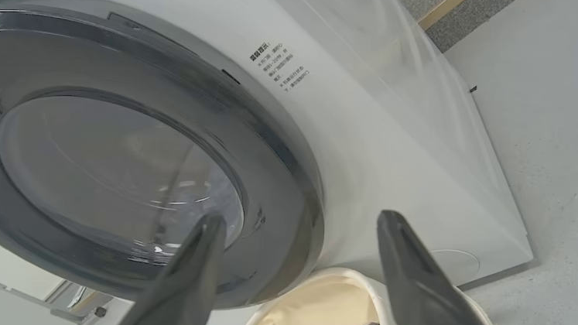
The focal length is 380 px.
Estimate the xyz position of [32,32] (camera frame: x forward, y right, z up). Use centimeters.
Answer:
(28.9, -19.3, 9.8)

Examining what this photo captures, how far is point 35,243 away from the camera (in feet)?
1.813

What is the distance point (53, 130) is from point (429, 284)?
1.477 ft

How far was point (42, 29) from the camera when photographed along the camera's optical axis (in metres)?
0.288

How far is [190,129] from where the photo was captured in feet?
1.199

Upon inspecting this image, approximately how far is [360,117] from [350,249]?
22.4cm

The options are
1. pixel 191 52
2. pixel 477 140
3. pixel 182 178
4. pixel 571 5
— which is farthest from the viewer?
pixel 571 5

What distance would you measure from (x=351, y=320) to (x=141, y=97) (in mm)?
449

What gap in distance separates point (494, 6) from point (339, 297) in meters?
0.787

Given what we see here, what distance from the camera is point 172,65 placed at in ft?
0.999

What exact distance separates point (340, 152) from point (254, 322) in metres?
0.354

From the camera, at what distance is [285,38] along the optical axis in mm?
323

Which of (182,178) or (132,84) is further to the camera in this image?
(182,178)

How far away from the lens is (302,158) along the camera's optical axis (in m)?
0.362

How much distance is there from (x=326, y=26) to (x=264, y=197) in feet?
0.598

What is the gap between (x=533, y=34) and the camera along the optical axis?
77.3 cm

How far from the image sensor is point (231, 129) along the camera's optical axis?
0.343 m

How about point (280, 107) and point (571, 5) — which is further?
point (571, 5)

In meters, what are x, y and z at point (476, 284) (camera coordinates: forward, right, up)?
(0.563, 0.282, -0.184)

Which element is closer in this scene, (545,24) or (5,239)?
(5,239)

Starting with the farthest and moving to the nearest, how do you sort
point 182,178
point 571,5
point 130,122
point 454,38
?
point 454,38, point 571,5, point 182,178, point 130,122

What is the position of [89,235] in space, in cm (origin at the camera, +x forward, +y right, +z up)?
(57.7, -30.0, -11.0)

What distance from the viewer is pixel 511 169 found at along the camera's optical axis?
0.636 m
